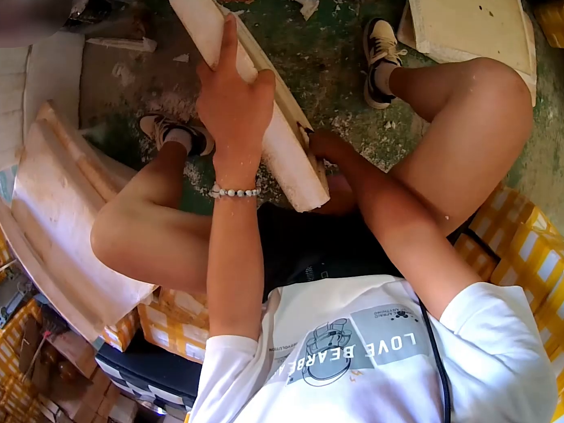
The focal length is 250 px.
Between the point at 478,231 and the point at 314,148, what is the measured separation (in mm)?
757

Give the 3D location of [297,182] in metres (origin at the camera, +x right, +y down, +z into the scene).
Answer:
(0.021, -0.038, 0.331)

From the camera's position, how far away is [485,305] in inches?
7.09

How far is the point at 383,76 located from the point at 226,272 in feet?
1.858

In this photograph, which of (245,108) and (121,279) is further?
(121,279)

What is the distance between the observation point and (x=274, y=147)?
12.54 inches

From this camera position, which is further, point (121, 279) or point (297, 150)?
point (121, 279)

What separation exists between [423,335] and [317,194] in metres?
0.228

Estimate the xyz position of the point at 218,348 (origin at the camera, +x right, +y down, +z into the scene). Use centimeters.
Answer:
(-8.7, 18.6, 29.5)

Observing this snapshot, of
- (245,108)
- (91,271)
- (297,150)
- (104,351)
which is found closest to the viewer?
(245,108)

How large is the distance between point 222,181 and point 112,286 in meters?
0.571

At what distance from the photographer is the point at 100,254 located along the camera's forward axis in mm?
307

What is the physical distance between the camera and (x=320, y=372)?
0.231 meters

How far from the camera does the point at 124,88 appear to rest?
2.297 feet

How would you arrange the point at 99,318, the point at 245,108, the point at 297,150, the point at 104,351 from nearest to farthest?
the point at 245,108 → the point at 297,150 → the point at 99,318 → the point at 104,351

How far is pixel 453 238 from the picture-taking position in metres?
0.815

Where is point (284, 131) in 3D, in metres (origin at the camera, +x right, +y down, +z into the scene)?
(0.003, -0.101, 0.306)

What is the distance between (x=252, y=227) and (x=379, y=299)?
194 millimetres

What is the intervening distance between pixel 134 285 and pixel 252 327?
0.438 meters

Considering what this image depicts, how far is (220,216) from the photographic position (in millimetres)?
306

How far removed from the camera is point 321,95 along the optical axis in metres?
0.676

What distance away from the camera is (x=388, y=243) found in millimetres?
325

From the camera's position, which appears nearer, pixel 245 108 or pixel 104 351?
pixel 245 108
